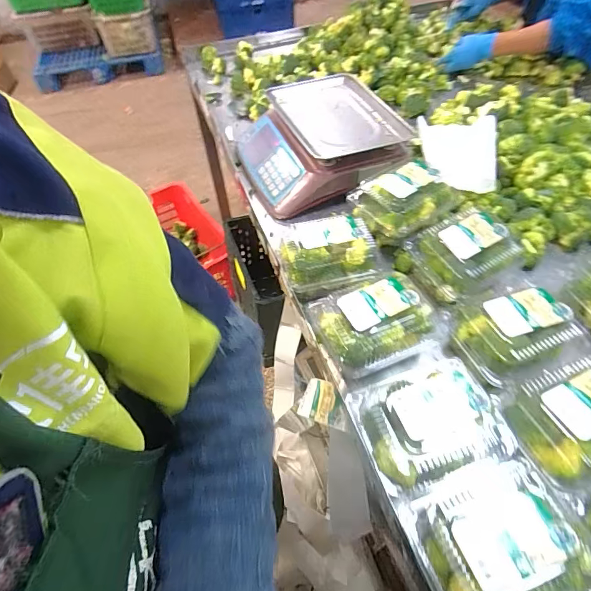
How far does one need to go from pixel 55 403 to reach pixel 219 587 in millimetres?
165

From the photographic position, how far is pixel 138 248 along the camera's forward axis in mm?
198

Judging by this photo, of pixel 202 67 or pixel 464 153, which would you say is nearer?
pixel 464 153

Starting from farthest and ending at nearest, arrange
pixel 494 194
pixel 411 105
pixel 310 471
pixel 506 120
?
pixel 310 471 > pixel 411 105 > pixel 506 120 > pixel 494 194

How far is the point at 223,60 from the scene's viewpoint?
1.380m

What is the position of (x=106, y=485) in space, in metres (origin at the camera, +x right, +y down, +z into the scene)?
(-0.093, 0.094, 0.194)

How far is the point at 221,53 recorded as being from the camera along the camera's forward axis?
4.673ft

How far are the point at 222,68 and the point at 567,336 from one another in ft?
4.395

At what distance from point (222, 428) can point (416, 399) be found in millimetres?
284

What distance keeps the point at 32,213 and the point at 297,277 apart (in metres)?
0.549

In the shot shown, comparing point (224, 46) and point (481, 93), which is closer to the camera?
point (481, 93)

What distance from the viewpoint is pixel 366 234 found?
689 mm

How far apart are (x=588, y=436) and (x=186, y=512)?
0.457m

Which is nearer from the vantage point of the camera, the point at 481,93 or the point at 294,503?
the point at 481,93

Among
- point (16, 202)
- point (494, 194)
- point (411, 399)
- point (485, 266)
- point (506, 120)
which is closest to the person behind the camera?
point (16, 202)

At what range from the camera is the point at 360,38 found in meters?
1.265

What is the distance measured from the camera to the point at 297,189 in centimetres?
85.6

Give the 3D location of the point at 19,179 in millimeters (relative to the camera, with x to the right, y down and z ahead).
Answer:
(-106, -45, 151)

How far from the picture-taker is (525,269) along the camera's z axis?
742mm

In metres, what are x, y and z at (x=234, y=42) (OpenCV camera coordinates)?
(-0.221, -0.920, 1.428)

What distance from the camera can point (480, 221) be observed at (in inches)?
26.62

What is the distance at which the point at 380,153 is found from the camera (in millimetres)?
874

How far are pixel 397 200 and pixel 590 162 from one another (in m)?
0.510
